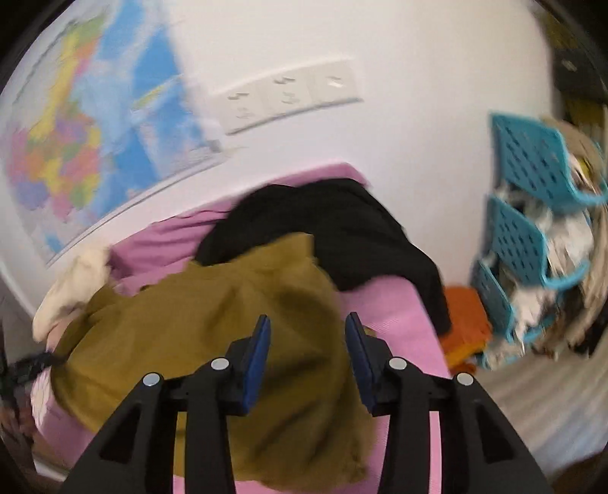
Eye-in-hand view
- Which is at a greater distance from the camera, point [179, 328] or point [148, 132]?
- Point [148, 132]
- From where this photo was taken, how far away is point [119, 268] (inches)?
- 19.9 inches
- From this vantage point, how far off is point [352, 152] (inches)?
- 16.2 inches
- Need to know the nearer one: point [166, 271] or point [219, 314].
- Point [219, 314]
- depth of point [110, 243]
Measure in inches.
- 19.5 inches
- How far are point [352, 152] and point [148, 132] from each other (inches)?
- 16.7 inches
